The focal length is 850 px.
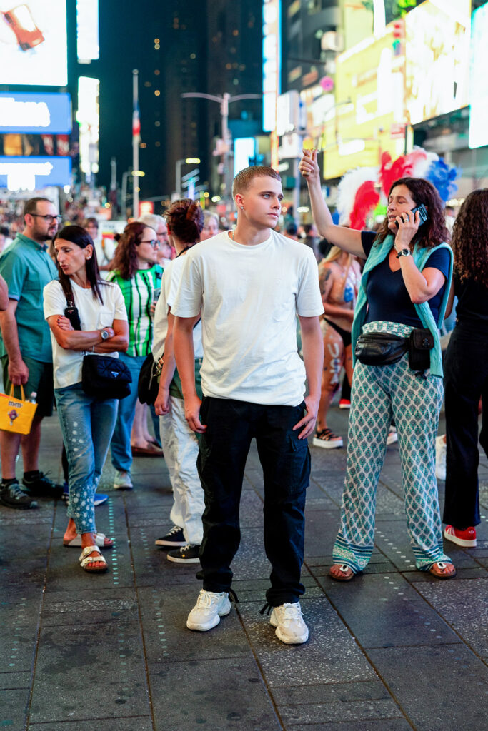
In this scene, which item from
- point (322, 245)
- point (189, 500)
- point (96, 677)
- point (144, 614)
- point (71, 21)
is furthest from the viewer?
point (71, 21)

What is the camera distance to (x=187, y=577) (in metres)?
4.61

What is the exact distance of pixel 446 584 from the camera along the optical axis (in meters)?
4.48

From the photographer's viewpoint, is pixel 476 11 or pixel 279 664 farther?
pixel 476 11

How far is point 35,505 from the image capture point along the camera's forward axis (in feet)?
19.6

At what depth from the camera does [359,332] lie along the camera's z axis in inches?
185

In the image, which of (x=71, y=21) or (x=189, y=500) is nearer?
(x=189, y=500)

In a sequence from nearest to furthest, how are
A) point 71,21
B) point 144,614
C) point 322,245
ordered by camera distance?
point 144,614
point 322,245
point 71,21

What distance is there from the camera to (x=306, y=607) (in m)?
4.20

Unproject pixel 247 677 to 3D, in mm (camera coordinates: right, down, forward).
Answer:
(15, 1272, 3451)

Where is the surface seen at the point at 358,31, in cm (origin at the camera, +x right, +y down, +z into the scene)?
(795, -2329, 5903)

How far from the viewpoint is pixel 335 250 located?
7730 mm

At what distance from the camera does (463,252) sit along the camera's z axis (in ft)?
15.9

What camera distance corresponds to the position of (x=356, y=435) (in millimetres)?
4625

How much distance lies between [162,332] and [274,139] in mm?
32476

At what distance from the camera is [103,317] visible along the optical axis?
501 centimetres

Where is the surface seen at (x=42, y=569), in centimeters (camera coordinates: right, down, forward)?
(-112, 114, 473)

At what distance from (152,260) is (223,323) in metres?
3.05

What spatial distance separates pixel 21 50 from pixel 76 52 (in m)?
16.9

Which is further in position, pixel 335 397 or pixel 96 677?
pixel 335 397

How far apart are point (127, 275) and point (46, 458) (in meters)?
1.96

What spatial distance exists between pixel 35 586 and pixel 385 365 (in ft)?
7.15

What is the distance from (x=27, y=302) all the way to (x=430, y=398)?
3.03 m
